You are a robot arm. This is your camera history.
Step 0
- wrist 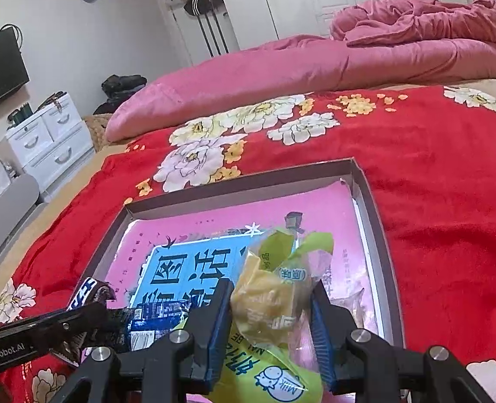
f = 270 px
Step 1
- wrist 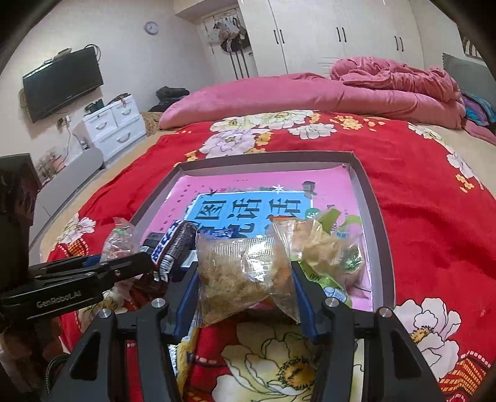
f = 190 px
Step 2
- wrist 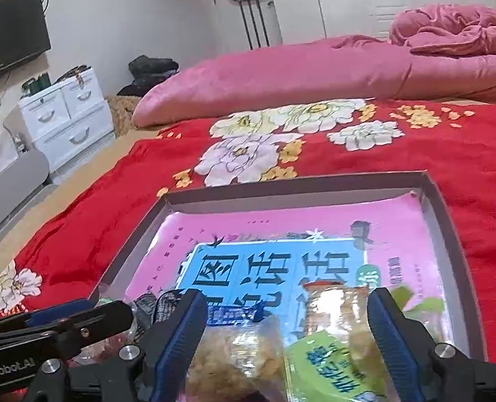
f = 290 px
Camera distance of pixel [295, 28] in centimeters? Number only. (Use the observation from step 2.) 226.6
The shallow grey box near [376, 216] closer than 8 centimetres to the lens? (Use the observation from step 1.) no
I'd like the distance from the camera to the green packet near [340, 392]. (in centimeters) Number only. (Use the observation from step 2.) 11.3
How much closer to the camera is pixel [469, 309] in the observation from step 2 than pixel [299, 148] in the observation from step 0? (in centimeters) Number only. 20.7
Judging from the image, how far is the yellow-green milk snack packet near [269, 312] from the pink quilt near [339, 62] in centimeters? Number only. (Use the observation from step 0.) 60.1
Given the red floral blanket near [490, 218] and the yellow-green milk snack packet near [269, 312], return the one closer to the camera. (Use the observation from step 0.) yellow-green milk snack packet
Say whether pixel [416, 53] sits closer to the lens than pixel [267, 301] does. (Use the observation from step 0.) no
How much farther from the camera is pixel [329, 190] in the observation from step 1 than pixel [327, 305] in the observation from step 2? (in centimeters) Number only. 6.0
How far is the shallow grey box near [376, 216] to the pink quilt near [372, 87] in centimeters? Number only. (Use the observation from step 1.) 59.3
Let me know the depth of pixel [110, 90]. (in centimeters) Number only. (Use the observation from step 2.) 195.6
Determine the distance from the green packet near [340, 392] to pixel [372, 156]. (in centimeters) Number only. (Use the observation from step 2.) 28.1
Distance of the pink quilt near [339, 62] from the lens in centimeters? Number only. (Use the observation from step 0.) 52.8
